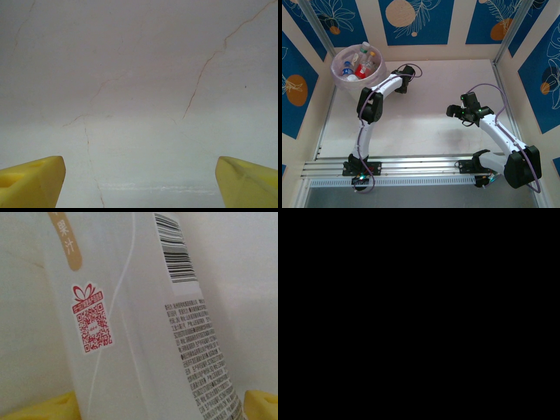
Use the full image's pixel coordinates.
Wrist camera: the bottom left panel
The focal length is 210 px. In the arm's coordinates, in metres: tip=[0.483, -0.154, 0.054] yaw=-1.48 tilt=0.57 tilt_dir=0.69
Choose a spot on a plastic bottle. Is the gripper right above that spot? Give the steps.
Plastic bottle: at (149, 329)
Spot straight below the gripper: (169, 401)
Offset right in the image ~ 0.004 m
Offset up in the image ~ 0.033 m
Image right, in the arm's axes = (cos(yaw), sin(yaw)) = (cos(-1.48), sin(-1.48)) = (0.091, -0.996)
Image up, in the arm's axes = (-sin(yaw), cos(yaw)) = (0.996, 0.091)
Move = offset right * image right + offset up * image up = 0.004 * (0.091, -0.996) + 0.033 * (0.996, 0.091) = (0.033, -0.001) m
New position = tip + move = (0.483, -0.154) + (0.033, -0.001) = (0.516, -0.155) m
Length of the move = sqrt(0.033**2 + (-0.001)**2) = 0.033 m
Lined up (within 0.02 m)? 0.033 >= 0.02, so no
